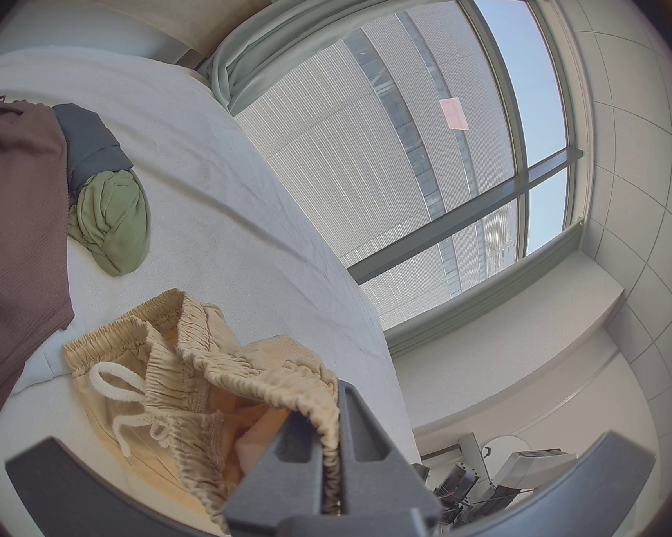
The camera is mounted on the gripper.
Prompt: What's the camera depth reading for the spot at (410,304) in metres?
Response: 1.82m.

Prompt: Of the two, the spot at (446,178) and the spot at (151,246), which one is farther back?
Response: The spot at (446,178).

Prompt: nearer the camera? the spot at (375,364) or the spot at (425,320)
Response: The spot at (375,364).

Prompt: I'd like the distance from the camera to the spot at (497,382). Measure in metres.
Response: 1.40m.

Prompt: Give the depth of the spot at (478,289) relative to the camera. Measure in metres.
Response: 1.66m.

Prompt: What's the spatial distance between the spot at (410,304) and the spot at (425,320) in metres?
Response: 0.21m.

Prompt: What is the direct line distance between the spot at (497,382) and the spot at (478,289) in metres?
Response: 0.88m.

